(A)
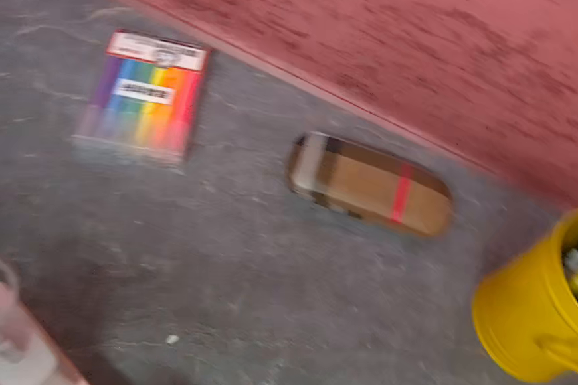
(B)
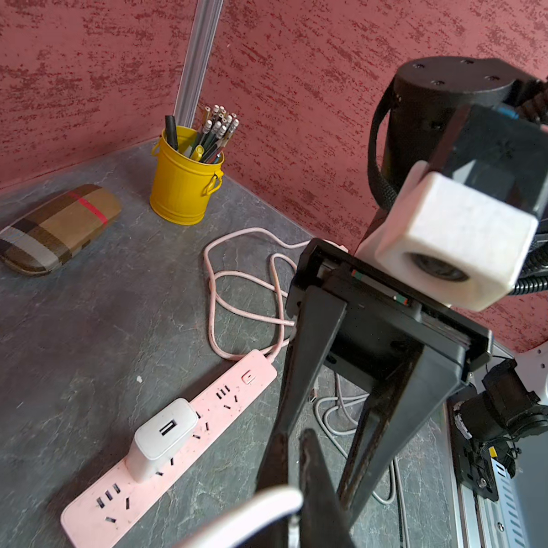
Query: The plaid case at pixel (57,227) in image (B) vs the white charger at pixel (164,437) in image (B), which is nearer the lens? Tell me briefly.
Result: I'd say the white charger.
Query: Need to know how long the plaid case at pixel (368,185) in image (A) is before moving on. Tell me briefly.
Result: It comes to about 6.3 inches.
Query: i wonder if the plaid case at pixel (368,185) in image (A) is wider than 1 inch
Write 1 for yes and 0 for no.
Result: 1
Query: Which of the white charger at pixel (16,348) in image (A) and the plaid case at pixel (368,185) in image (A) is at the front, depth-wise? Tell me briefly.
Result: The white charger is nearer the lens.
